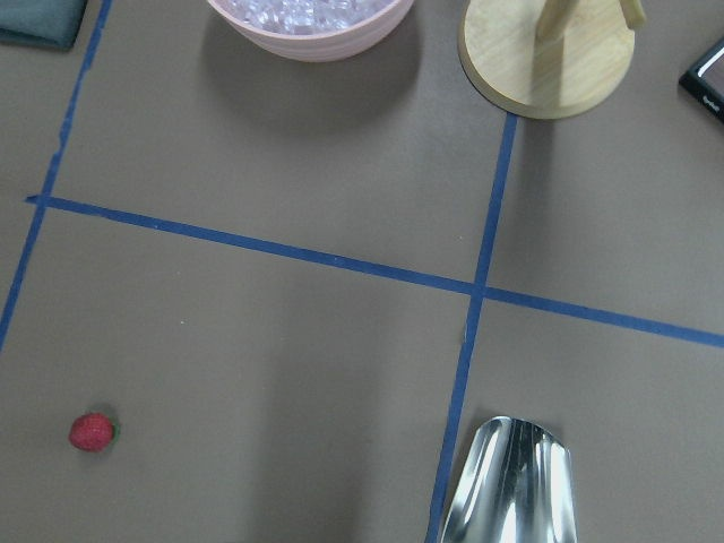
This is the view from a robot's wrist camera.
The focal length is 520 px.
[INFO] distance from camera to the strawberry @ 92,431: 16.5 inches
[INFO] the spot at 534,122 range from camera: 17.9 inches
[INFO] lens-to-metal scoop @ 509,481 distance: 15.5 inches
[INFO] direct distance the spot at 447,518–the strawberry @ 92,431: 11.3 inches
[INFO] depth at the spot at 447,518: 15.3 inches
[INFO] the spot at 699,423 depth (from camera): 16.0 inches
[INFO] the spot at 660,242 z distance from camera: 16.9 inches
